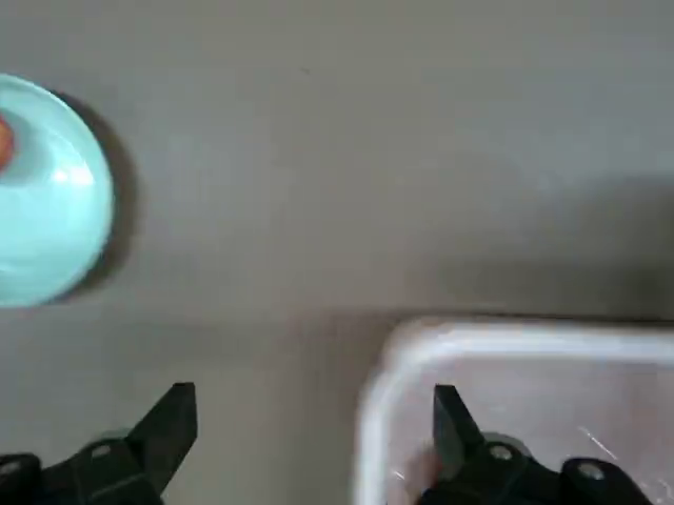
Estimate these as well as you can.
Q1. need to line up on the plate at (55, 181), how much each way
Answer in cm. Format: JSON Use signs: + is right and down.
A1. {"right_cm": -25.2, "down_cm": -9.3}

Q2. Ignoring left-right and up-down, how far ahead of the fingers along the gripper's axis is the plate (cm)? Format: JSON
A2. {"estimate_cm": 22.0}

